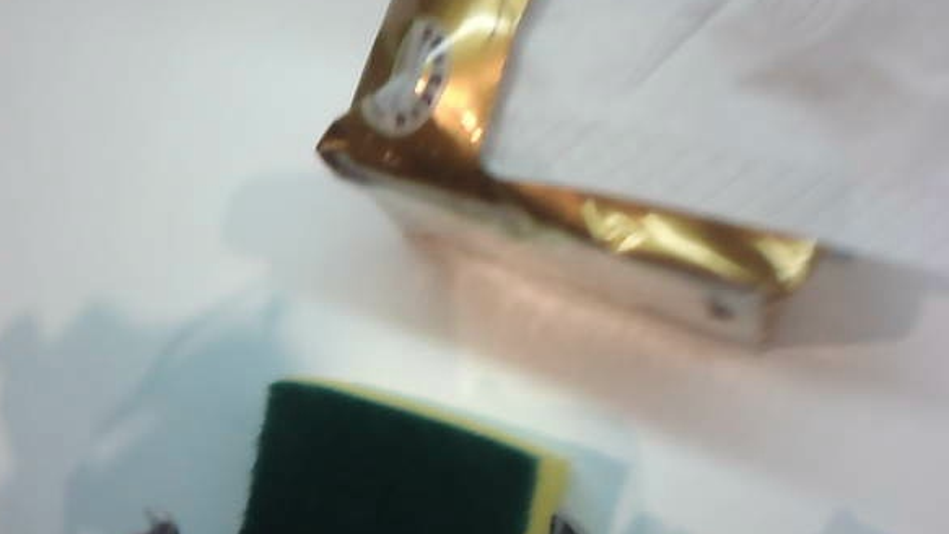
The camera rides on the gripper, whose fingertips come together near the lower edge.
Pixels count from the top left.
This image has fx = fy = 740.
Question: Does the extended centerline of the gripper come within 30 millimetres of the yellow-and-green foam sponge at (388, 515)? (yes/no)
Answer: no

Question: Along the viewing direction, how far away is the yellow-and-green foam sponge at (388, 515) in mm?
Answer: about 158 millimetres

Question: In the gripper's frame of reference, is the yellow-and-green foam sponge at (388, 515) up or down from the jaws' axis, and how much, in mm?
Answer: 52 millimetres down

